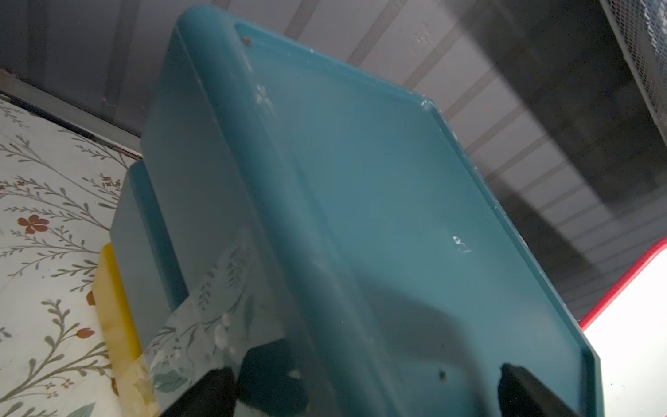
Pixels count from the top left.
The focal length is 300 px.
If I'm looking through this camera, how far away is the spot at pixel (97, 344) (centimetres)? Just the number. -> 23
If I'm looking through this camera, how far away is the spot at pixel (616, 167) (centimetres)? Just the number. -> 35
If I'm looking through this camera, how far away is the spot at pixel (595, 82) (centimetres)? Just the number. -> 28
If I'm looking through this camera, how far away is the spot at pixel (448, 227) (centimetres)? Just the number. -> 14
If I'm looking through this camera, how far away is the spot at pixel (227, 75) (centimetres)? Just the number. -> 10
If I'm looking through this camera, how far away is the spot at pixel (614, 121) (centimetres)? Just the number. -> 31
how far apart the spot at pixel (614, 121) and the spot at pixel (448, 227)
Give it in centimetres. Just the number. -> 33
